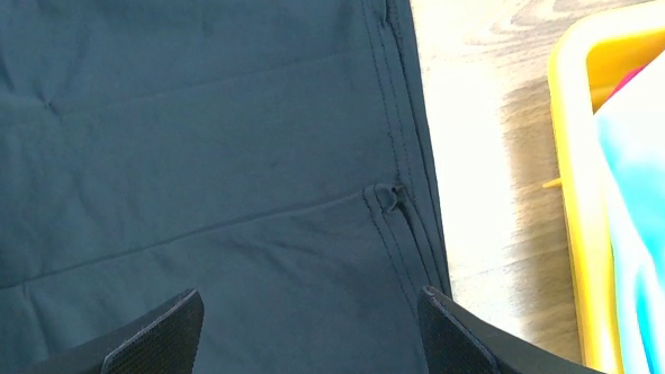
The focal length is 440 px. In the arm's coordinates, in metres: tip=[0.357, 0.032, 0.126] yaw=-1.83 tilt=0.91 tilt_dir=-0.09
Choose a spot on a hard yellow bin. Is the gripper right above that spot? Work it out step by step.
Hard yellow bin: pixel (610, 43)
Going straight down, the gripper lands at: (354, 277)
Gap right in the picture: about 0.115 m
Gap up in the picture: about 0.098 m
Picture right, in the arm's axes = (cos(yaw), sin(yaw)) = (cos(-1.83), sin(-1.83)) = (-0.256, -0.967)
Picture up, in the arm's axes = (-sin(yaw), cos(yaw)) = (0.967, -0.256)
Move = gap right * picture right + gap up * picture up = 0.115 * (-0.256, -0.967) + 0.098 * (0.967, -0.256) = (0.065, -0.136) m
Goal = tip + move = (0.357, 0.032) + (0.065, -0.136) = (0.422, -0.104) m
Length of the move = sqrt(0.065^2 + (-0.136)^2) = 0.151 m
Lined up (within 0.02 m)? 0.151 >= 0.02, so no
